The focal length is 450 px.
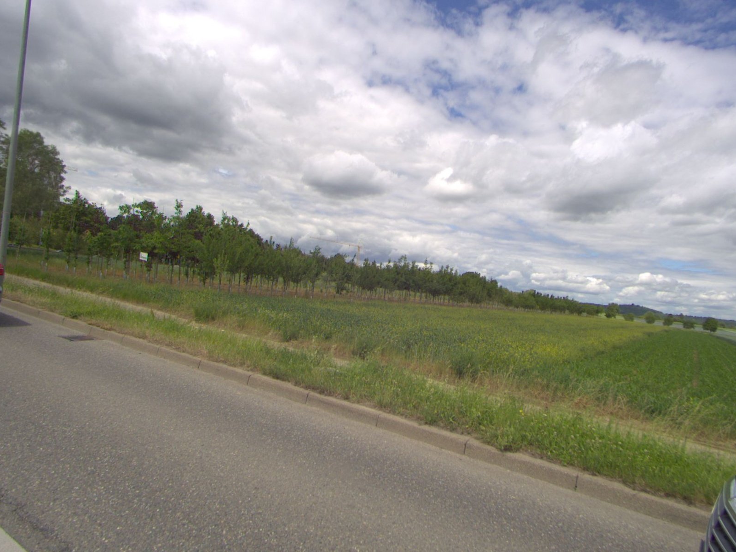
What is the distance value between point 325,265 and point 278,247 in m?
6.28

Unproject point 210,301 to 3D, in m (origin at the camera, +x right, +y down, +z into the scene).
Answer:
(-6.95, 1.12, 20.38)

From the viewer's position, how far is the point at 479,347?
1372cm

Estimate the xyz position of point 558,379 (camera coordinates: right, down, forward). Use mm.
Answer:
(5045, 2632, 11790)

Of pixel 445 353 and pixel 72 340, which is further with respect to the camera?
pixel 445 353

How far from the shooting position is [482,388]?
11786 millimetres

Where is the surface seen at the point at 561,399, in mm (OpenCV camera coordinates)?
(4727, 2906, 10830)

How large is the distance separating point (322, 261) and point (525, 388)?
143ft

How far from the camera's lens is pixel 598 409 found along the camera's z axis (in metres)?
10.4

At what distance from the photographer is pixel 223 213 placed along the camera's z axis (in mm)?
37012

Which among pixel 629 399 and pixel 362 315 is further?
pixel 362 315

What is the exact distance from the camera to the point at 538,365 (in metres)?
14.0

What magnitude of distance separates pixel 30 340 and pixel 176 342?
2.17m

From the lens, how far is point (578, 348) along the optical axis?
21.6 m

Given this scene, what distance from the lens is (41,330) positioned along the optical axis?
8097 mm

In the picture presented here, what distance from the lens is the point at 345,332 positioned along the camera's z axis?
15758 mm

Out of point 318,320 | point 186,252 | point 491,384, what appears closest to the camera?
point 491,384

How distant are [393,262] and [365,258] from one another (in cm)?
1193

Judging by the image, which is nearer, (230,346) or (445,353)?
(230,346)

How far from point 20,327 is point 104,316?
49.9 inches

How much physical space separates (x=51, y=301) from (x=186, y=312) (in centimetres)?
873

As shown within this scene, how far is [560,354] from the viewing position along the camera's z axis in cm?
1535

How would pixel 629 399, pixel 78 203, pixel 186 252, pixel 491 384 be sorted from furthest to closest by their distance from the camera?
pixel 78 203, pixel 186 252, pixel 491 384, pixel 629 399
